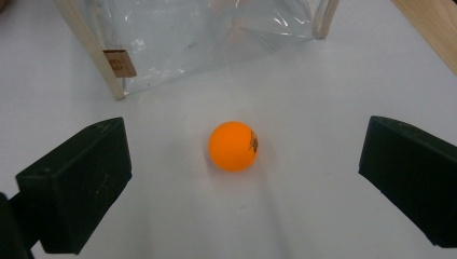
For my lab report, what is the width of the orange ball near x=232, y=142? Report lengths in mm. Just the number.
38
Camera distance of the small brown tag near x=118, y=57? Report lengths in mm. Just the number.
187
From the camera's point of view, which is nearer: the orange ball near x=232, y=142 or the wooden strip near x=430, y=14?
orange ball
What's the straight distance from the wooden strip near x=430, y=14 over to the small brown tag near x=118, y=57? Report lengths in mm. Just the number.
372
